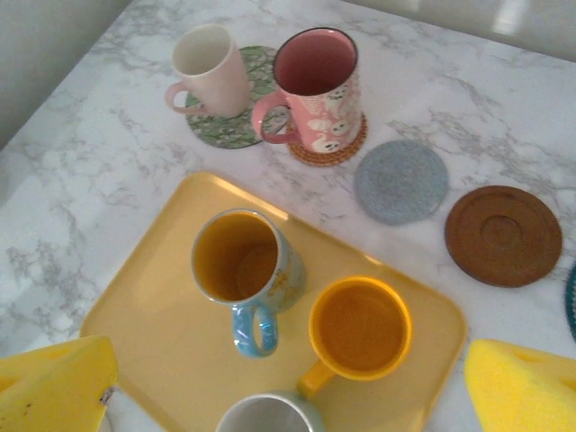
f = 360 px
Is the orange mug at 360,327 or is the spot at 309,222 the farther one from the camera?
The spot at 309,222
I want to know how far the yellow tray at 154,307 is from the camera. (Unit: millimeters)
430 millimeters
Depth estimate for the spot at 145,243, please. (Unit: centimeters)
46.0 centimeters
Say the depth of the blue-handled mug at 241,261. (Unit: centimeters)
41.2 centimeters
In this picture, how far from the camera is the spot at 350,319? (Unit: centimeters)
36.8 centimeters
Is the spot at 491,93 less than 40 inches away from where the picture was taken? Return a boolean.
True
